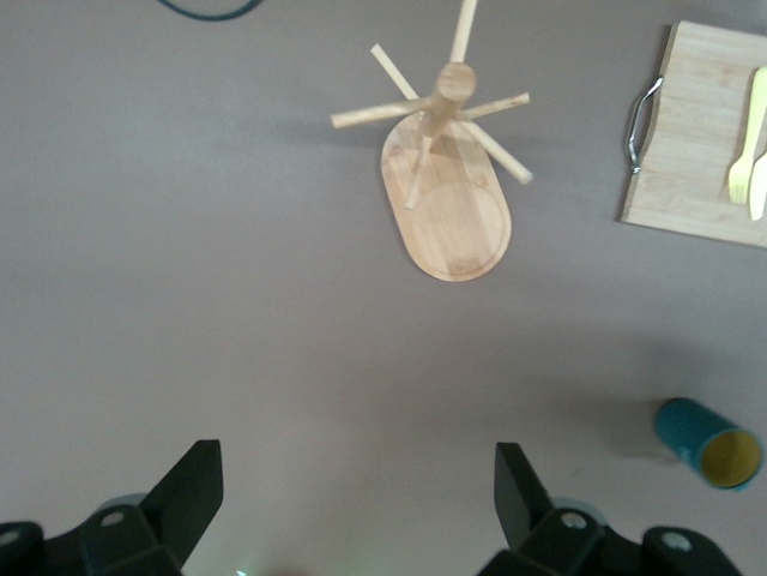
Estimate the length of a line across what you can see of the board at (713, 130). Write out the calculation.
Actual span: about 23.9 cm
Opposite edges: (693, 234), (733, 32)
Apparent span = sqrt((733 - 693)^2 + (234 - 32)^2) = 206 px
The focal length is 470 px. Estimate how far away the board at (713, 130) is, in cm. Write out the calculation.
Depth = focal length * actual span / apparent span = 470 * 23.9 / 206 = 54.5 cm
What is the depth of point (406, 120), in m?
0.572
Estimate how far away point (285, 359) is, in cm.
63.8
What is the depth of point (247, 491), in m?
0.675
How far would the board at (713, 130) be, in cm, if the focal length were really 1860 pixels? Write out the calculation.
Depth = focal length * actual span / apparent span = 1860 * 23.9 / 206 = 215.8 cm
